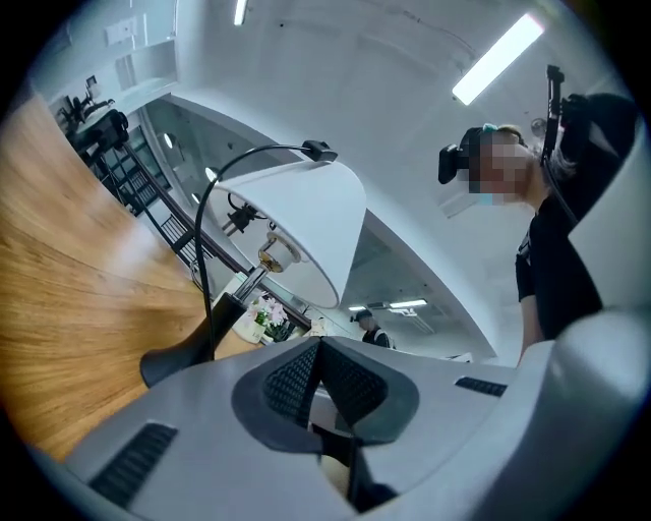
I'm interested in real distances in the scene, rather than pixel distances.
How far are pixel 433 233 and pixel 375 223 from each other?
1.145 meters

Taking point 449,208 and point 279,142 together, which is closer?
point 279,142

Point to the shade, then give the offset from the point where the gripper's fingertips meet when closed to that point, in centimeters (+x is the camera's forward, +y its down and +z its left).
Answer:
(294, 224), offset (-0.3, -7.9, 2.9)

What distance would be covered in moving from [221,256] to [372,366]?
107.3 centimetres

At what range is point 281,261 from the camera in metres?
0.185

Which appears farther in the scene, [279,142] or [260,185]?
[279,142]

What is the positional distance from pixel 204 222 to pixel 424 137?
21.649 ft

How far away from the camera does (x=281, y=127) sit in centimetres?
151.0

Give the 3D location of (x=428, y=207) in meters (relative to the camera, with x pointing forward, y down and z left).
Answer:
(1.938, -0.789, -1.537)

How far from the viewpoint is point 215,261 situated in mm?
721

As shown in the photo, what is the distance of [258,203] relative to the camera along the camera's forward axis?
9.8 centimetres

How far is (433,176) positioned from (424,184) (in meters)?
0.181

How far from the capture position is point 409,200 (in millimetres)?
1928

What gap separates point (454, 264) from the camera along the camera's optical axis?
197.7 centimetres

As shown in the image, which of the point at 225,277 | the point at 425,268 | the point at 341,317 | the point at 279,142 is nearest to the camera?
the point at 225,277

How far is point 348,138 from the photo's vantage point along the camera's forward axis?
1804mm

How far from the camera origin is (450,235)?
1.937 metres

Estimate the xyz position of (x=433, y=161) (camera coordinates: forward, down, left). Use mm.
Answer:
(1637, -1378, -1516)
